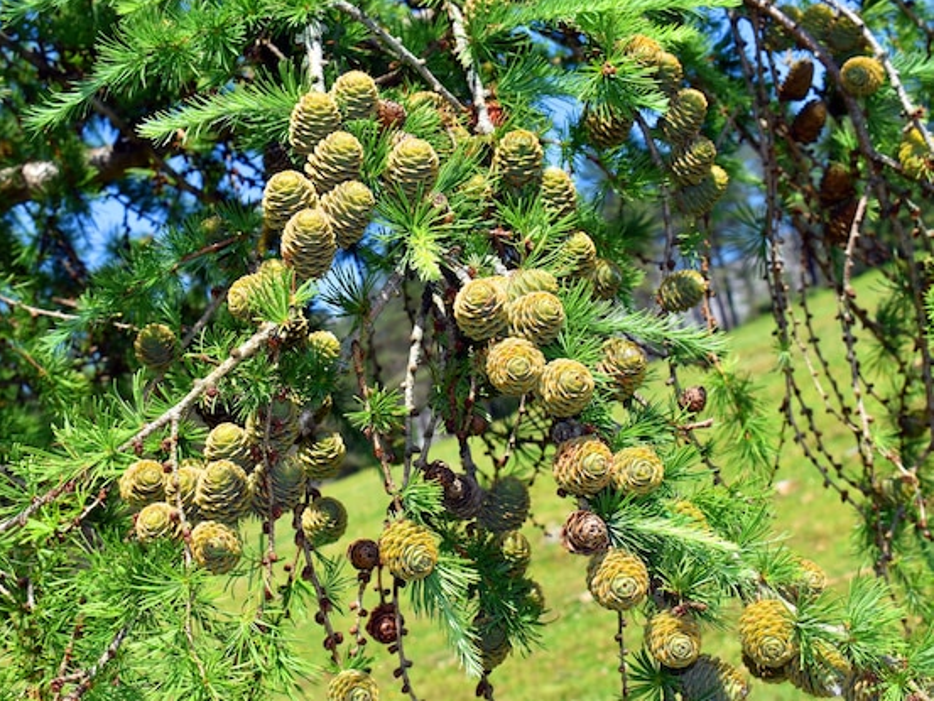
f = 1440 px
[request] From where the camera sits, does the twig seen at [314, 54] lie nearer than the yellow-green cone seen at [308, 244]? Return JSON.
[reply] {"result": false}
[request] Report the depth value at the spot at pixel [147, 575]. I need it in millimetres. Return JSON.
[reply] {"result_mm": 632}
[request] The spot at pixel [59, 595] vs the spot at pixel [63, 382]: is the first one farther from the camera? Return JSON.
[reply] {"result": false}
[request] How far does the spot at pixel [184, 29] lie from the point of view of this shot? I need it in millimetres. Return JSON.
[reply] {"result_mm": 780}
